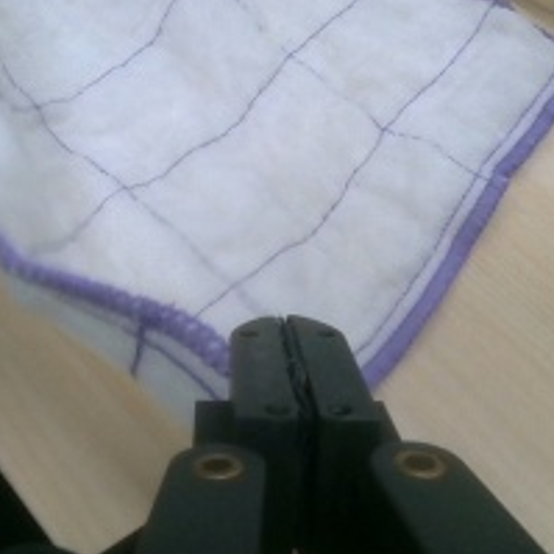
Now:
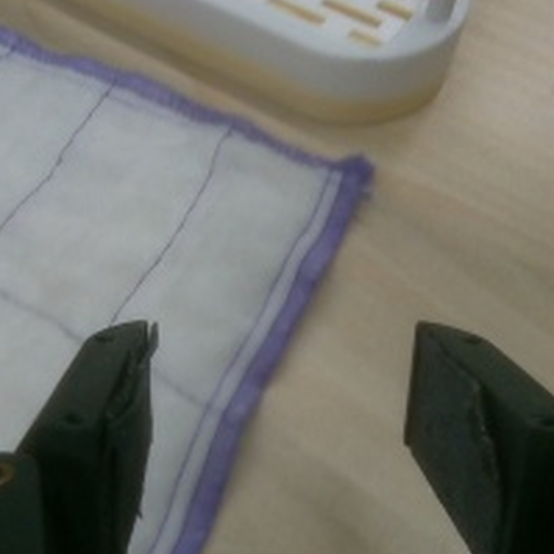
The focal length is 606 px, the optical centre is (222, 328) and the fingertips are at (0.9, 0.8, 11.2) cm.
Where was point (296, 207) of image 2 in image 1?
[542, 66]
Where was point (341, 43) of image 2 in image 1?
out of view
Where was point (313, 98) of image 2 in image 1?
out of view
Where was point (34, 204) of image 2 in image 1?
[342, 21]
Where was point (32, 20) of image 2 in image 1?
out of view
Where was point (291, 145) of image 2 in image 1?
[536, 24]
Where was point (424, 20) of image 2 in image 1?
out of view
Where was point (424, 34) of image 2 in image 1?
out of view
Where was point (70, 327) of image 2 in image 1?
[370, 111]
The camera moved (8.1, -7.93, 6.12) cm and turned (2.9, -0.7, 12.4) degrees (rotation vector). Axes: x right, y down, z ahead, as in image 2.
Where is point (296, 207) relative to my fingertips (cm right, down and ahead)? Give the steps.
Match in image 1: (542, 66)
Lens distortion: small
Without the rotation = (542, 66) rotated by (-2.9, 0.7, -12.4) degrees = (484, 38)
Disparity in x = 484 - 296 = 188 px
Pixels from centre = 484 - 222 = 262 px
Depth = (focal length * move right - pixels from centre * move ahead) / disparity = (606 * 8.1 - 262 * 6.12) / 188 = (4908.6 - 1603.44) / 188 = 3305.16 / 188 = 17.6 cm
Right of the camera = (x - centre x) * depth / focal length = (296 - 222) * 17.6 / 606 = 2.1 cm
Down from the camera = (y - centre y) * depth / focal length = (207 - 328) * 17.6 / 606 = -3.5 cm
From the fingertips = (right, down, depth) - fingertips = (2.1, -3.5, 17.6) - (0.9, 0.8, 11.2) = (1.2, -4.3, 6.4) cm
If I closed now, would that point be between the fingertips? no
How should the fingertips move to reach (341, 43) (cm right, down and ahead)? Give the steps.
Match in image 1: out of view, so can't triangulate
Depth by eye ≈ 17.1 cm
Right of the camera = (x - centre x) * depth / focal length = (341 - 222) * 17.1 / 606 = 3.4 cm
Down from the camera = (y - centre y) * depth / focal length = (43 - 328) * 17.1 / 606 = -8.0 cm
From the fingertips = (right, down, depth) - fingertips = (3.4, -8.0, 17.1) - (0.9, 0.8, 11.2) = (2.5, -8.8, 5.9) cm
If I closed now, would that point be between the fingertips? no
